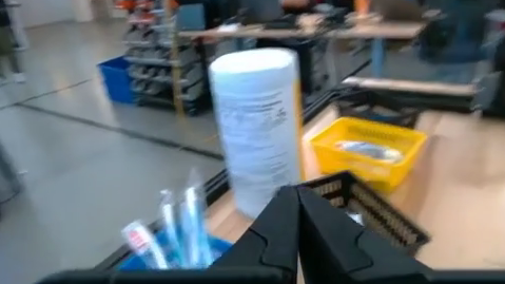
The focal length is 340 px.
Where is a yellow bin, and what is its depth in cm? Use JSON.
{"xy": [382, 172], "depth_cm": 47.3}
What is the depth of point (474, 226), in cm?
41.7
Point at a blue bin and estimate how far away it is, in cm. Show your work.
Position in the image: (114, 67)
Edge pixels: (111, 59), (126, 102)
Size in pixels = √((126 - 111)² + (102 - 59)²) = 46 px
Real size ≈ 48.8 cm
Distance from the camera = focal length × real size / size in pixels = 340 × 48.8 / 46 = 360.7 cm
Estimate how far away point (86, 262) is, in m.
1.629
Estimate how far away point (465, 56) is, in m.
2.260
